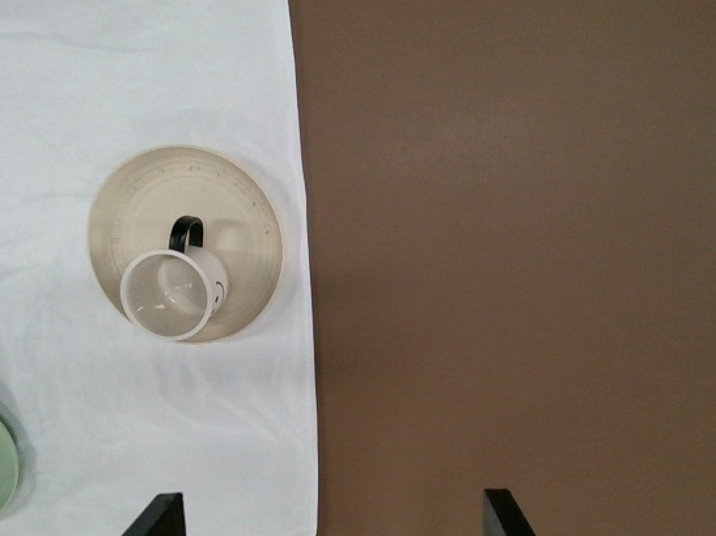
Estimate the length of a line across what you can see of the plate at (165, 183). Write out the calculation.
True size ≈ 22.7 cm
Opposite edges: (94, 205), (280, 276)
Size in pixels = √((280 - 94)² + (276 - 205)²) = 199 px
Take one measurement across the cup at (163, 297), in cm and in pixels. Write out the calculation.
True size ≈ 11.0 cm
Opposite edges: (135, 323), (211, 254)
Size in pixels = √((211 - 135)² + (323 - 254)²) = 103 px
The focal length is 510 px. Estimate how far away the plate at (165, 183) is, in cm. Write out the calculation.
Distance = focal length × true size / size in pixels = 510 × 22.7 / 199 = 58.2 cm
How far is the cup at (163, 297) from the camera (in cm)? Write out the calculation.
Distance = focal length × true size / size in pixels = 510 × 11.0 / 103 = 54.5 cm
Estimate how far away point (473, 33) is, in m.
0.54
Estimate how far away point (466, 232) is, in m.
0.59
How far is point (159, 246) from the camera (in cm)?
59.5
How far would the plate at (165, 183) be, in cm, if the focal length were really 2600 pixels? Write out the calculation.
Distance = focal length × true size / size in pixels = 2600 × 22.7 / 199 = 296.6 cm
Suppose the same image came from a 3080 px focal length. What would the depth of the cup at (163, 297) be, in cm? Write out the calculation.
Distance = focal length × true size / size in pixels = 3080 × 11.0 / 103 = 328.9 cm
